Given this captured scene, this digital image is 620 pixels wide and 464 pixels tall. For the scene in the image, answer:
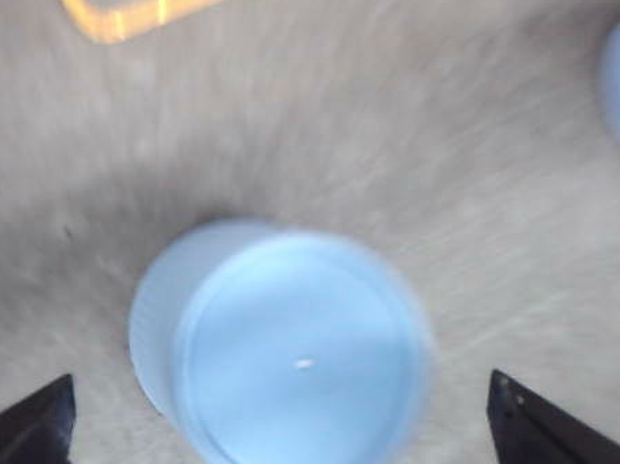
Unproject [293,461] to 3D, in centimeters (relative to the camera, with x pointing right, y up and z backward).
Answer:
(-0.4, -5.0, -13.4)

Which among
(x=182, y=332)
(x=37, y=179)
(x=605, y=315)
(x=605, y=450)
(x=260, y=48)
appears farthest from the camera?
(x=605, y=315)

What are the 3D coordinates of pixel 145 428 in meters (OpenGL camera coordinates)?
(-0.061, -0.073, -0.229)

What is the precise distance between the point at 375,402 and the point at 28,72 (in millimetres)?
181

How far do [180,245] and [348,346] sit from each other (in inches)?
4.57

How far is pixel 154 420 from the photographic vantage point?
9.07 inches

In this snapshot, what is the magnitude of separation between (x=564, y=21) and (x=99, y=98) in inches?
8.03

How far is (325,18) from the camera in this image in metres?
0.261

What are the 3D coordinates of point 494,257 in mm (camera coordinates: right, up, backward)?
(78, -11, -268)

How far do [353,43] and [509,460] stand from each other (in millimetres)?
192

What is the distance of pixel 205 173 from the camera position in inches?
9.59

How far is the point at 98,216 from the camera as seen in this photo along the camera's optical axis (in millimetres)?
233

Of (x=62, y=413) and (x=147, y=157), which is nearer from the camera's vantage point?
(x=62, y=413)

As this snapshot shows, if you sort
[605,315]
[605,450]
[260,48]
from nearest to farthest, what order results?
[605,450] → [260,48] → [605,315]

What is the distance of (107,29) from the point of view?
0.240 m

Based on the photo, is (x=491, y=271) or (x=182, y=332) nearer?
(x=182, y=332)

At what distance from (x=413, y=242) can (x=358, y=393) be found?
0.131 metres

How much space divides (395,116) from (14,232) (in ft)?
0.514

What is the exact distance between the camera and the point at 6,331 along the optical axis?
22.2 cm

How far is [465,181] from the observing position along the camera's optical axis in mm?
268

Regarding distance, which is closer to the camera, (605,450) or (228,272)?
(605,450)

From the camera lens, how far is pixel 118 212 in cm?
23.5

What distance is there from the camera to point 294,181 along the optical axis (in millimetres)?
251
